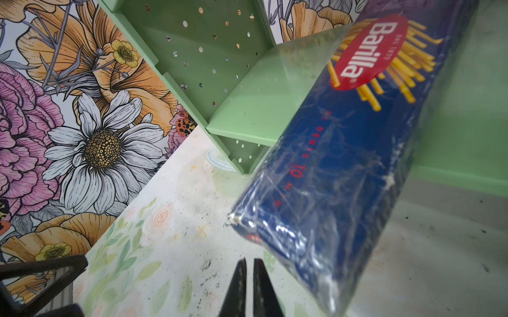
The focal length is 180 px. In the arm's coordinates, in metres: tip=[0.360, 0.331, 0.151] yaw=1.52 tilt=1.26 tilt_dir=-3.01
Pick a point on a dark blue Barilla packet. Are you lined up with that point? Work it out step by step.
Dark blue Barilla packet: at (314, 205)
Where the gripper would land if it went straight down: (314, 304)
Gap right in the picture ≈ 0.041 m
Gap up in the picture ≈ 0.016 m
Picture right, in the arm's axes = (cos(yaw), sin(yaw)) = (cos(1.52), sin(1.52)) = (0.051, 0.999)
Picture up, in the arm's axes = (-sin(yaw), cos(yaw)) = (-0.999, 0.051)
Move = gap right × picture right + gap up × picture up = 0.041 × (0.051, 0.999) + 0.016 × (-0.999, 0.051) = (-0.014, 0.042) m
New position = tip + move = (0.360, 0.331) + (-0.014, 0.042) = (0.346, 0.373) m
Distance to move = √((-0.014)² + 0.042²) = 0.044 m
Lined up (within 0.02 m)? 0.044 ≥ 0.02, so no
